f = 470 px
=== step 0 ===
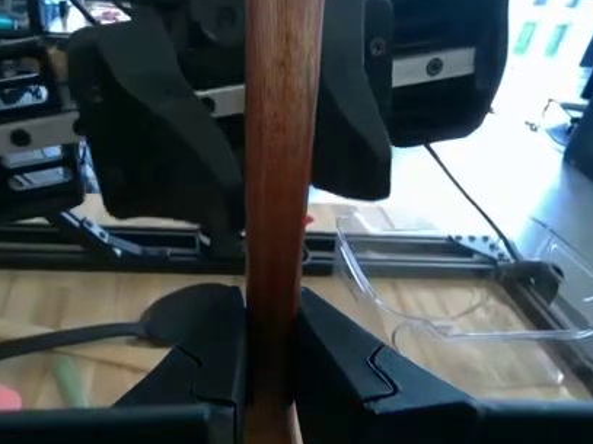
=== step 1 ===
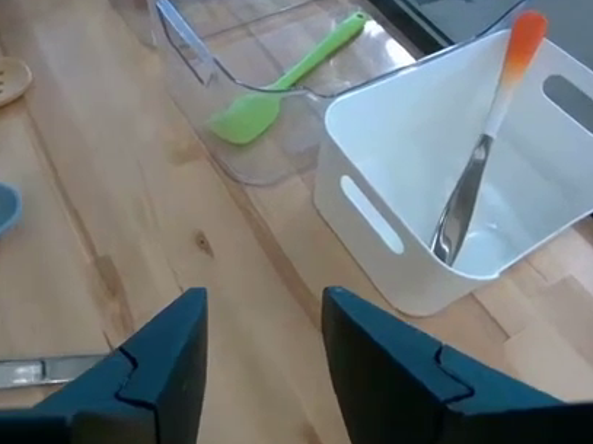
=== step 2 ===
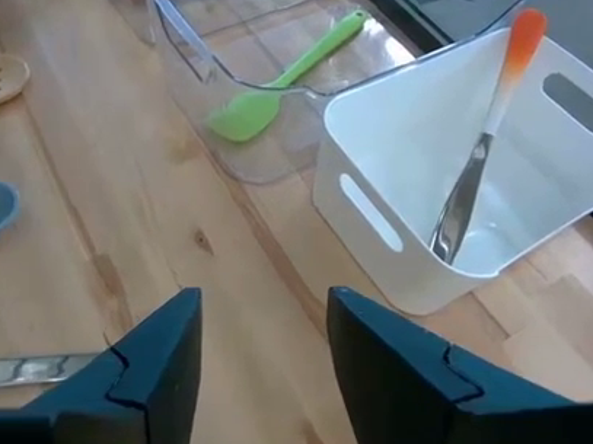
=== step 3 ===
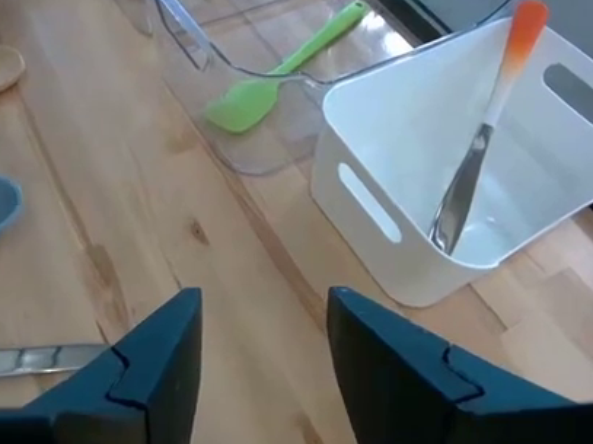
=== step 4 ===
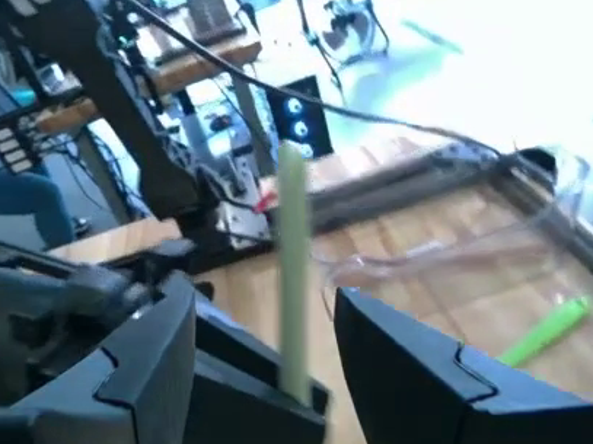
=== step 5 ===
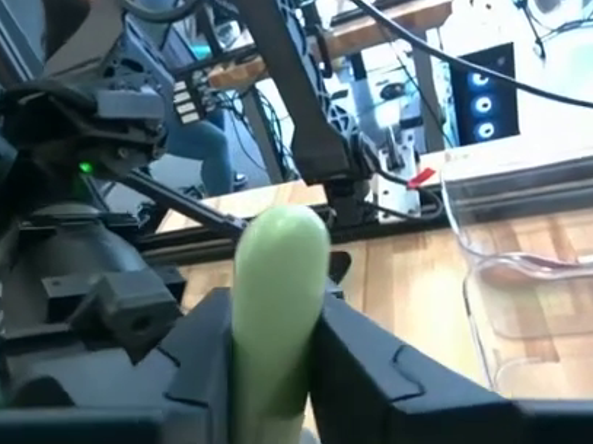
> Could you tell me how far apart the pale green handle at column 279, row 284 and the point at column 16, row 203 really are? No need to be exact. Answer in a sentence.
Measured point to point, the pale green handle at column 279, row 284 and the point at column 16, row 203 are 0.15 metres apart.
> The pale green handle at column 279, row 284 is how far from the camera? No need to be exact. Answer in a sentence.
The camera sees the pale green handle at column 279, row 284 at a depth of 0.08 metres.
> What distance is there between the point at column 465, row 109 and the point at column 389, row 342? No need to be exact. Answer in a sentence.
The distance from the point at column 465, row 109 to the point at column 389, row 342 is 2.23 metres.
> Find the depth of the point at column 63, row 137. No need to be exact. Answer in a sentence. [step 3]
The camera sees the point at column 63, row 137 at a depth of 0.34 metres.
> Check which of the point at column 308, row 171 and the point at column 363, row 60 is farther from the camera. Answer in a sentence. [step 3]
Comparing the point at column 308, row 171 with the point at column 363, row 60, the object at greater depth is the point at column 363, row 60.
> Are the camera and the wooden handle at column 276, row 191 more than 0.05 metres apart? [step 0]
yes
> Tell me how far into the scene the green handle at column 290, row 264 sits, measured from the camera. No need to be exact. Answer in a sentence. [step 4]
The estimated depth of the green handle at column 290, row 264 from the camera is 0.14 metres.
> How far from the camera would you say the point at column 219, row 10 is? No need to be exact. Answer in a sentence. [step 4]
The camera sees the point at column 219, row 10 at a depth of 1.59 metres.
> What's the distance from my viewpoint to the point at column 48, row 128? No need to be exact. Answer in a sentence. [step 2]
The estimated depth of the point at column 48, row 128 from the camera is 0.35 metres.
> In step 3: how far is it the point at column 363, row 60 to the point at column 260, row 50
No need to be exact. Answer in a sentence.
As the crow flies, the point at column 363, row 60 to the point at column 260, row 50 is 0.09 metres.
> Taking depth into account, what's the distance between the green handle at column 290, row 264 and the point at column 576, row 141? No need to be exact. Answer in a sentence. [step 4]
Taking depth into account, the green handle at column 290, row 264 and the point at column 576, row 141 are 2.32 metres apart.
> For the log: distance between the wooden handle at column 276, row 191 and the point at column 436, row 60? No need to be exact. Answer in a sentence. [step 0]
The distance of the wooden handle at column 276, row 191 from the point at column 436, row 60 is about 0.12 metres.
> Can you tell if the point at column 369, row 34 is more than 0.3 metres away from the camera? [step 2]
yes
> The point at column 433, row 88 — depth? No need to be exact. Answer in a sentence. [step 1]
Seen from the camera, the point at column 433, row 88 lies at a depth of 0.35 metres.
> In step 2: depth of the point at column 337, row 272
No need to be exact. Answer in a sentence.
The image puts the point at column 337, row 272 at a depth of 0.33 metres.
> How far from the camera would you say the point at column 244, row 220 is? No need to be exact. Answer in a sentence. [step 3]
The depth of the point at column 244, row 220 is 0.33 metres.
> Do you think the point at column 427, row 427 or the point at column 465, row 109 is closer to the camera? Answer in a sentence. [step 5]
Out of the point at column 427, row 427 and the point at column 465, row 109, closest to the camera is the point at column 427, row 427.
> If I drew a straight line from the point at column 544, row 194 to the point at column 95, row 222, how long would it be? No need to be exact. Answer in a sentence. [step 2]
Measured point to point, the point at column 544, row 194 and the point at column 95, row 222 are 0.33 metres apart.
